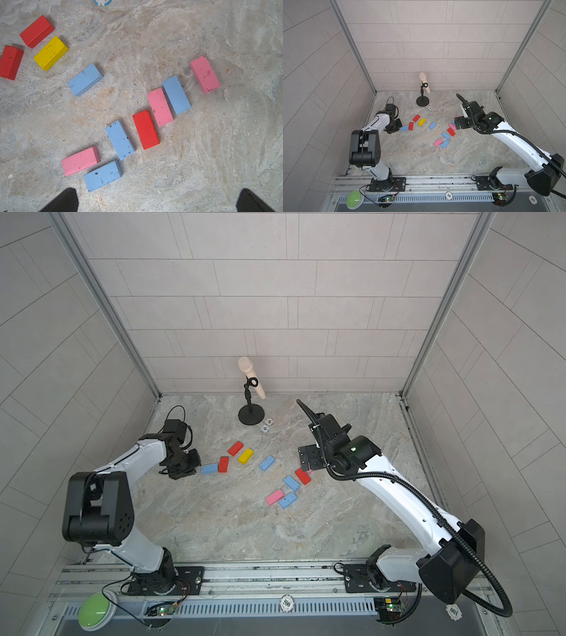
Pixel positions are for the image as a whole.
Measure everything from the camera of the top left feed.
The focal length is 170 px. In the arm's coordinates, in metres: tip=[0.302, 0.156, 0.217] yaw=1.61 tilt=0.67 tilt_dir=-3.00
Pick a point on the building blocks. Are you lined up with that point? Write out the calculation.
Building blocks: pixel (120, 139)
Spot straight below the gripper: (166, 154)
Offset right in the picture ≈ -0.079 m
Offset up in the picture ≈ 0.024 m
Picture right, in the arm's axes = (cos(yaw), sin(yaw)) = (cos(1.61), sin(1.61)) = (-0.039, 0.999)
Picture up, in the arm's axes = (-sin(yaw), cos(yaw)) = (-0.999, -0.039)
Move = offset right × picture right + offset up × picture up = -0.079 × (-0.039, 0.999) + 0.024 × (-0.999, -0.039) = (-0.021, -0.080) m
Target = tip + move = (0.302, 0.156) + (-0.021, -0.080) = (0.281, 0.076) m
Length of the move = √((-0.021)² + (-0.080)²) = 0.083 m
Lined up (within 0.02 m)? 0.083 ≥ 0.02, so no
